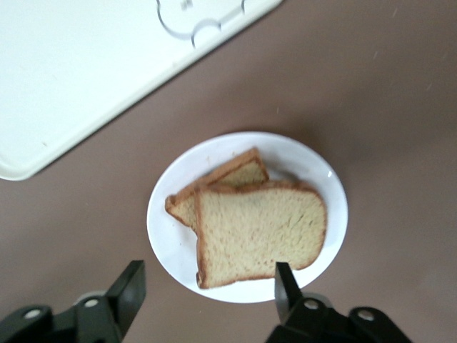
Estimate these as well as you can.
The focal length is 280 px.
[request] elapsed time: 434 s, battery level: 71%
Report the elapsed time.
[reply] 434 s
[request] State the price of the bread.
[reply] can't tell from the photo
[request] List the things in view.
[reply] bread slices, plate, white board-like object, table, gripper fingers
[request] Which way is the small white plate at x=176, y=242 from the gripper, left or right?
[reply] Looks like left.
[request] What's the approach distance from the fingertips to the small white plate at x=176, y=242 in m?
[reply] 0.167 meters or so.
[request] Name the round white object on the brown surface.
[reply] It is a plate.
